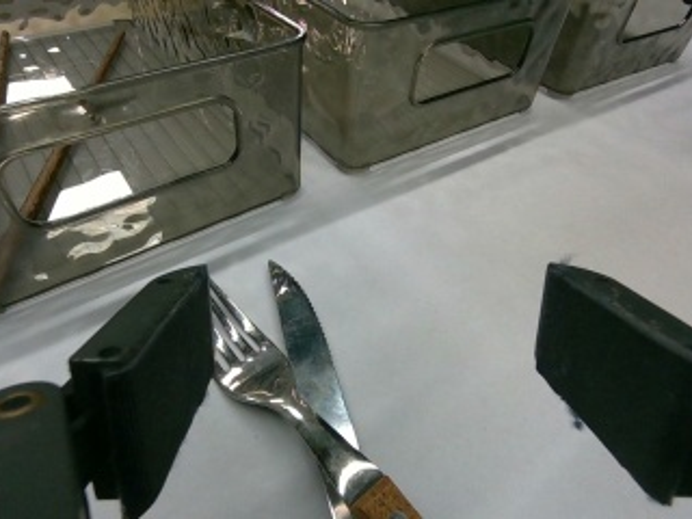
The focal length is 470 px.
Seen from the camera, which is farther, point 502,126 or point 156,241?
point 502,126

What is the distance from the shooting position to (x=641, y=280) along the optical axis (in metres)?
0.208

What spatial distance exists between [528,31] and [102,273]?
246 millimetres

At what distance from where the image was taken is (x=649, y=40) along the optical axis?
1.085 feet

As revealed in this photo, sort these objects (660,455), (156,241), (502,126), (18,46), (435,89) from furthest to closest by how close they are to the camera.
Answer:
(18,46) > (502,126) > (435,89) > (156,241) > (660,455)

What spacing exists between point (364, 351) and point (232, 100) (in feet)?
0.349

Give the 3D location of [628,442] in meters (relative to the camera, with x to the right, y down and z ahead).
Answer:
(0.045, 0.029, 0.075)

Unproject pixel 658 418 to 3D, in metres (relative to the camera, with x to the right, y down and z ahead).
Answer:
(0.046, 0.023, 0.069)

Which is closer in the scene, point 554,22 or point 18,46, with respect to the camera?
point 554,22

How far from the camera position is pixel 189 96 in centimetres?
16.5

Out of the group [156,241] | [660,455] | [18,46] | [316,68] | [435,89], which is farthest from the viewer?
[18,46]

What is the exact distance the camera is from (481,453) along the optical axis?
150 mm

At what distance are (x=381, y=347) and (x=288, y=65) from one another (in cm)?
11.4

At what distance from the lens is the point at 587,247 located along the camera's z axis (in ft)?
0.725

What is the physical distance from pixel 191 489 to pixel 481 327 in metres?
0.117

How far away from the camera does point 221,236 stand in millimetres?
211

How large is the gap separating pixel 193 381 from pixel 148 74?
0.368 ft

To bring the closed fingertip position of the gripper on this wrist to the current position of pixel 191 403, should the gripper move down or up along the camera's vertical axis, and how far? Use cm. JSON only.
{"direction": "down", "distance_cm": 1.9}

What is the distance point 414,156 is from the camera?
0.864 ft

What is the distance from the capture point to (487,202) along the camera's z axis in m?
0.240

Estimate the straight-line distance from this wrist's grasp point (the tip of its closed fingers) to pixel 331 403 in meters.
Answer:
0.060

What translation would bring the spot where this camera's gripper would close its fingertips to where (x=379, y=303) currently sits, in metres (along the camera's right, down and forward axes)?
(0.006, 0.010, 0.077)

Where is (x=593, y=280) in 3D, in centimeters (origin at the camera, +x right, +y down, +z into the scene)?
(4.6, 0.4, 8.7)

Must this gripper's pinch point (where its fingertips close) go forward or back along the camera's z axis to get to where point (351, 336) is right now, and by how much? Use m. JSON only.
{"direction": "forward", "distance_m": 0.065}

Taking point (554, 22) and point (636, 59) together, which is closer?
point (554, 22)

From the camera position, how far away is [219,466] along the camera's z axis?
0.142 metres

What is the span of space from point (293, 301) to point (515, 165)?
0.514 ft
